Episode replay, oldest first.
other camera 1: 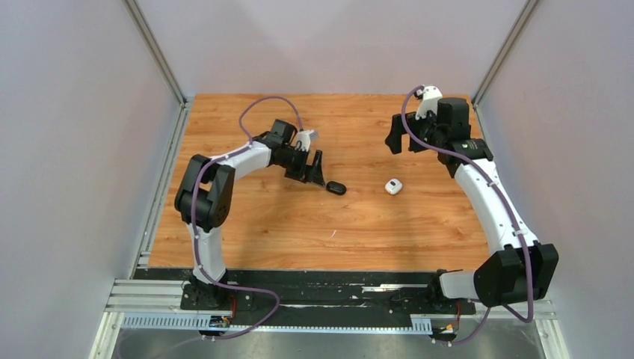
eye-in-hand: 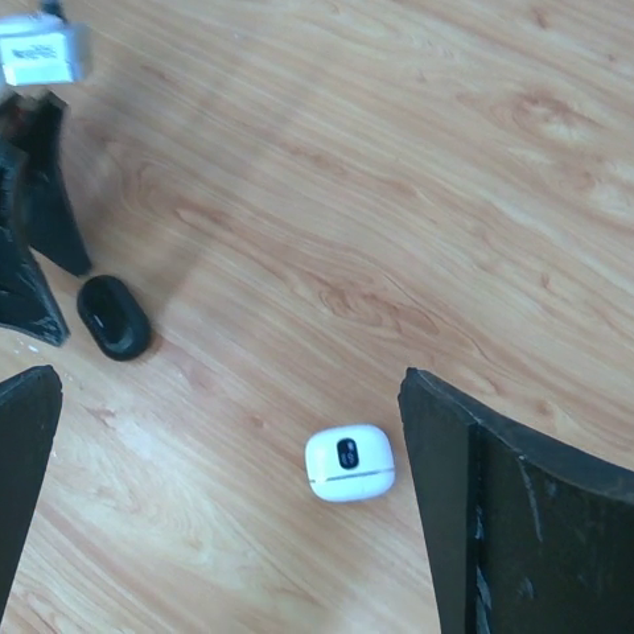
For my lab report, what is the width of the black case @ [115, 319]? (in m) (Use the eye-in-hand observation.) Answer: 0.039 m
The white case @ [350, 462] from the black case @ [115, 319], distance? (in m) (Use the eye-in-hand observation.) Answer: 0.183 m
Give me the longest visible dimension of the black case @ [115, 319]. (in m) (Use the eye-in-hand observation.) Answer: 0.067 m
